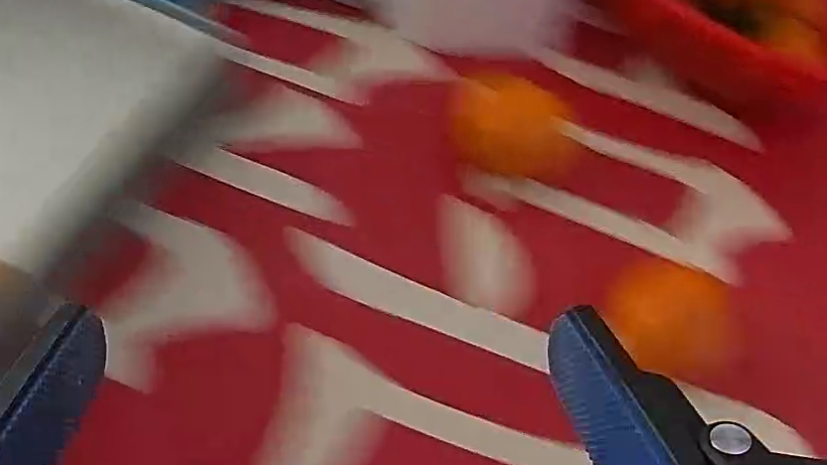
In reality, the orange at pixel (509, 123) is 4.3 cm wide.
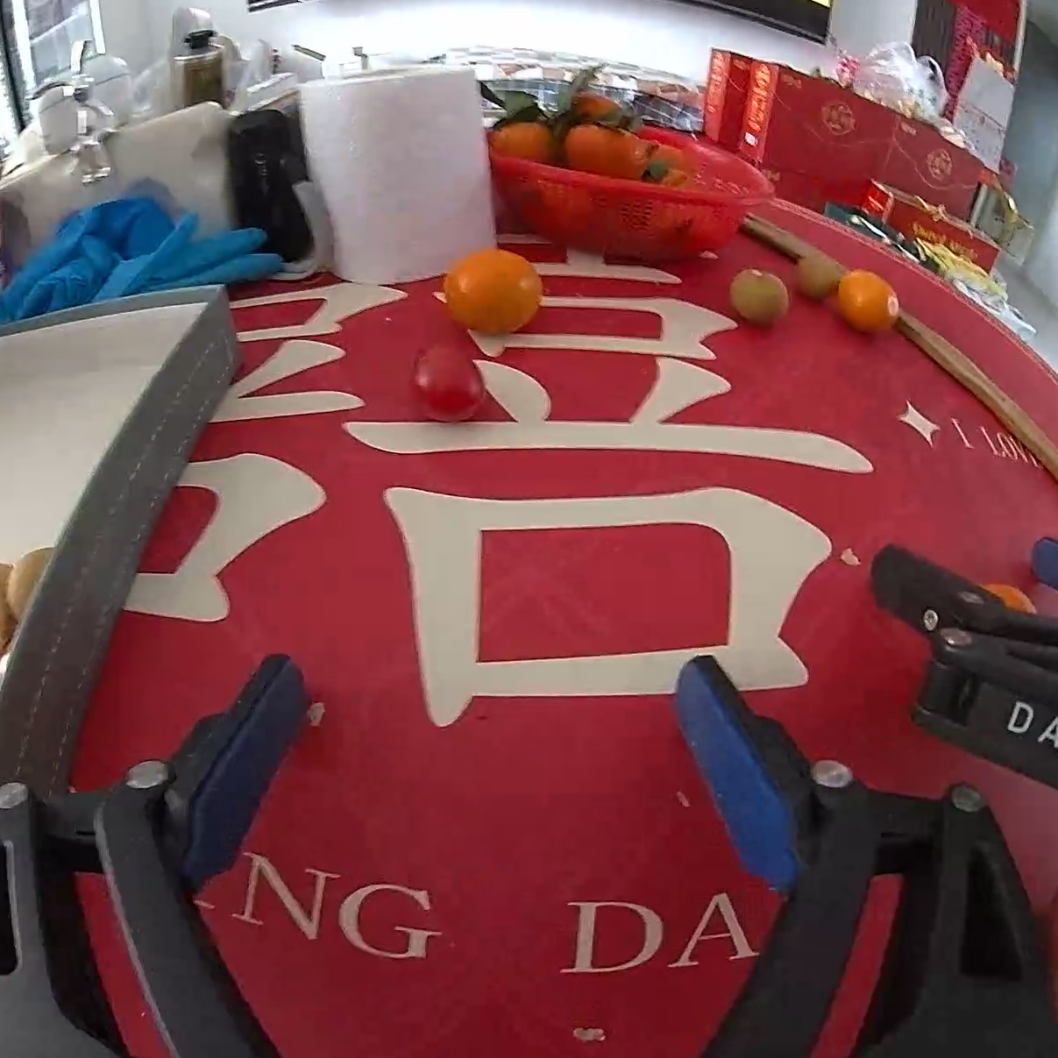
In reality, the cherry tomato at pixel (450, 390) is 2.1 cm wide.
